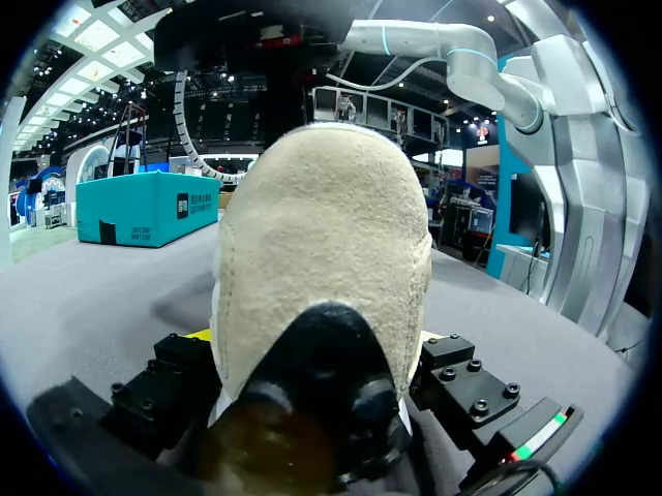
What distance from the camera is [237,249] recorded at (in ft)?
0.181

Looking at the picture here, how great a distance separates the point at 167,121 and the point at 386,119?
463.6cm

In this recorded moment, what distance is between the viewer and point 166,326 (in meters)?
0.135

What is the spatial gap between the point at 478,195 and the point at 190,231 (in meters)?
4.232

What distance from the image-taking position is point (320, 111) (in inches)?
80.71

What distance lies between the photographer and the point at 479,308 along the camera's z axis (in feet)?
0.668

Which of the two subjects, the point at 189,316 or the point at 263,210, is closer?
the point at 263,210

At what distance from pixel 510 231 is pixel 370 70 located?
150.94 inches

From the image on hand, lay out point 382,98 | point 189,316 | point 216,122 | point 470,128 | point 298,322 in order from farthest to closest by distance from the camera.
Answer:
point 216,122
point 470,128
point 382,98
point 189,316
point 298,322

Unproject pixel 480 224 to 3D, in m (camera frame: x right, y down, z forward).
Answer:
(3.018, -0.437, 3.424)

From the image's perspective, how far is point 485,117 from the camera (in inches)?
103.67

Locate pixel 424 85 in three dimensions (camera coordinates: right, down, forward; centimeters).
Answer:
(185.5, -298.9, 288.7)

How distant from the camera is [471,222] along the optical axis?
11.948 ft

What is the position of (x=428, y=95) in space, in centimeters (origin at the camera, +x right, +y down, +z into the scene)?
(199.9, -289.7, 307.4)

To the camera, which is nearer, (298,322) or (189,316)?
(298,322)

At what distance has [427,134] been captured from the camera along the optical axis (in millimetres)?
2270

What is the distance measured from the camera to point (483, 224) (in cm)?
332.6

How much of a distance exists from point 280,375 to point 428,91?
4.722m

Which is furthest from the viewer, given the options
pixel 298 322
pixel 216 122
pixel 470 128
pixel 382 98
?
pixel 216 122

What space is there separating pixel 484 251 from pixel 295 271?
412.7 cm

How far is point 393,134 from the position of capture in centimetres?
225.0

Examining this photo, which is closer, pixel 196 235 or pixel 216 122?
pixel 196 235

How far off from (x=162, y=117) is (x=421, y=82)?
5.422m
